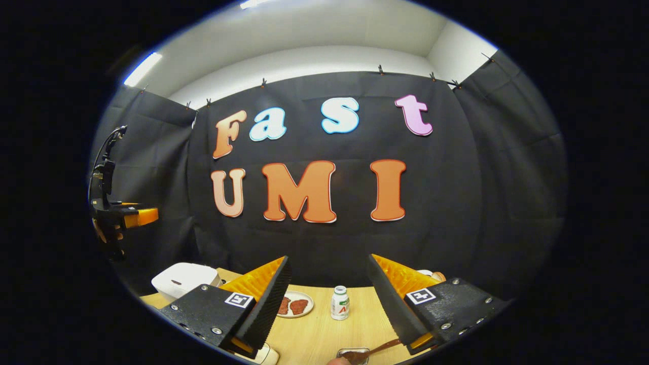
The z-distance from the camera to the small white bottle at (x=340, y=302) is 36.8cm.
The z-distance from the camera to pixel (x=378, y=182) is 69.4cm.
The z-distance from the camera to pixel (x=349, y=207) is 70.6cm.
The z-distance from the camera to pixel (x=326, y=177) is 72.6cm.
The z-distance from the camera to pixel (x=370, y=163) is 70.2cm.
